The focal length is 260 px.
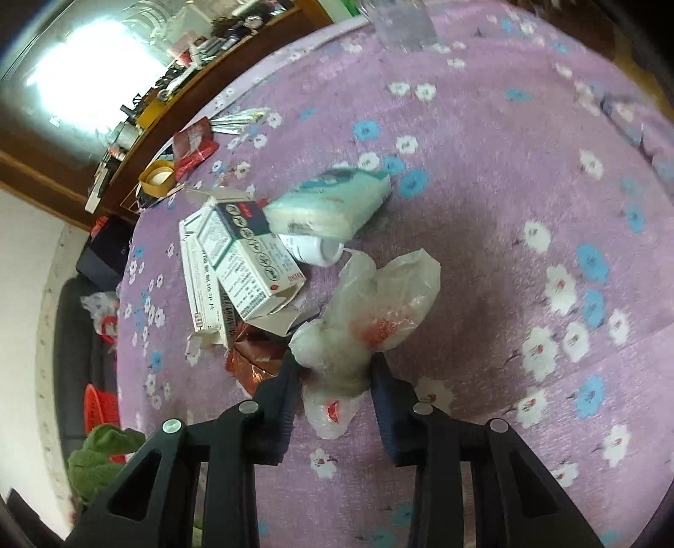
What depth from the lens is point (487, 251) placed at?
12.7cm

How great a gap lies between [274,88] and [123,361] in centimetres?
51.3

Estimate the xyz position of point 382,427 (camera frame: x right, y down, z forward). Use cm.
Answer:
(1.8, 4.9, 8.3)

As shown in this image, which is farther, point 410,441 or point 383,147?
point 383,147

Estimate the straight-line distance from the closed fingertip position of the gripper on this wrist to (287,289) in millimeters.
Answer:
50

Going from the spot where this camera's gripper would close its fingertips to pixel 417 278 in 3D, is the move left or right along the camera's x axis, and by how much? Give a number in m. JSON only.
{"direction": "right", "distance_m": 0.036}

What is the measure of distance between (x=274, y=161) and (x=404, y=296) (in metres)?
0.211

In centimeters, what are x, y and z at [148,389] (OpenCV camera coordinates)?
(-23.3, 12.4, 25.0)

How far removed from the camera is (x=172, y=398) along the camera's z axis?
0.221m

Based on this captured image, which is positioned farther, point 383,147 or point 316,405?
point 383,147

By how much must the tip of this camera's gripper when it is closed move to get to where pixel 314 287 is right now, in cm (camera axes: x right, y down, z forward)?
(-1.3, -3.9, 4.4)

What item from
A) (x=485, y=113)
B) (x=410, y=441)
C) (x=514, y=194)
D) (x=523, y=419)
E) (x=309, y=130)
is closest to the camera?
(x=410, y=441)

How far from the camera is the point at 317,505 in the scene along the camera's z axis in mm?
128

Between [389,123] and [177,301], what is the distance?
28.3 centimetres

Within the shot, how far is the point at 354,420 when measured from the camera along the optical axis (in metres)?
0.136

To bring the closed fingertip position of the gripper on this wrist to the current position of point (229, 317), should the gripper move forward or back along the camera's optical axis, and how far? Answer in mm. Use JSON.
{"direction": "forward", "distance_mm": 47}

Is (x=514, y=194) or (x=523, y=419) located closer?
(x=523, y=419)

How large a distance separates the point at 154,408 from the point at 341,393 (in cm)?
27.3

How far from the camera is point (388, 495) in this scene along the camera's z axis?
0.113 metres

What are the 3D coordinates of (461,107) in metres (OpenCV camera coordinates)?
(0.110, -0.157, 0.159)

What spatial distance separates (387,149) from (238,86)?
1.490 ft

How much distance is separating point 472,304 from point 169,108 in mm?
871

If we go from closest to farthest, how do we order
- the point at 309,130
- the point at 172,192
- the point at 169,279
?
1. the point at 309,130
2. the point at 169,279
3. the point at 172,192

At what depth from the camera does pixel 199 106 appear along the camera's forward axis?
53.7 cm

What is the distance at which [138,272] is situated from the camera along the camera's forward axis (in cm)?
34.7

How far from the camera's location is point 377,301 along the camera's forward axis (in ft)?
0.353

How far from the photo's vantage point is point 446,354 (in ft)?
0.408
